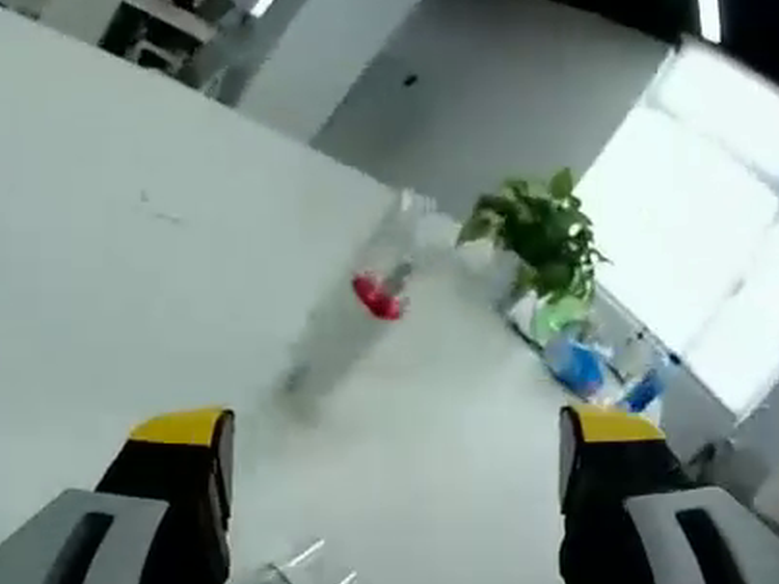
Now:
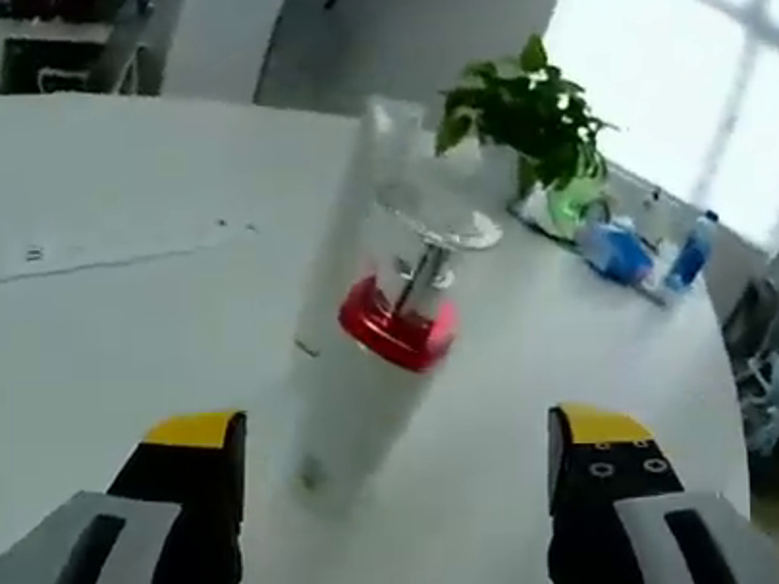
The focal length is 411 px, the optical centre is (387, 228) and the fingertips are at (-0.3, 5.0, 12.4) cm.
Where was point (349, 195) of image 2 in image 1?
[361, 255]
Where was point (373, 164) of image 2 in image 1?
[389, 234]
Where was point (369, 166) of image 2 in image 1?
[385, 235]
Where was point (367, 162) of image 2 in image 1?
[385, 231]
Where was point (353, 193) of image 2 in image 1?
[364, 254]
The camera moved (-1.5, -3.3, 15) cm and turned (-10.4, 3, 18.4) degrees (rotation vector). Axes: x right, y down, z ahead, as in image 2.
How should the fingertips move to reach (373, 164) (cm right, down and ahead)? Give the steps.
Match in image 1: (389, 234)
Lens distortion: too large to triangulate
Estimated depth: about 18.4 cm
Right of the camera = (x - centre x) * depth / focal length = (373 - 387) * 18.4 / 411 = -0.6 cm
Down from the camera = (y - centre y) * depth / focal length = (164 - 228) * 18.4 / 411 = -2.9 cm
Offset = (right, down, depth) - fingertips = (-0.6, -2.9, 18.4) - (-0.3, 5.0, 12.4) = (-0.3, -7.9, 6.0) cm
Would the fingertips close on that exact spot? no
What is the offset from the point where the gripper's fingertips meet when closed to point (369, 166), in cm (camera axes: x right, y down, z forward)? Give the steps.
Match in image 1: (385, 235)
Lens distortion: too large to triangulate
Estimated depth: about 18.4 cm
Right of the camera = (x - centre x) * depth / focal length = (369 - 387) * 18.4 / 411 = -0.8 cm
Down from the camera = (y - centre y) * depth / focal length = (166 - 228) * 18.4 / 411 = -2.8 cm
Offset = (right, down, depth) - fingertips = (-0.8, -2.8, 18.4) - (-0.3, 5.0, 12.4) = (-0.5, -7.8, 6.0) cm
Would the fingertips close on that exact spot? no
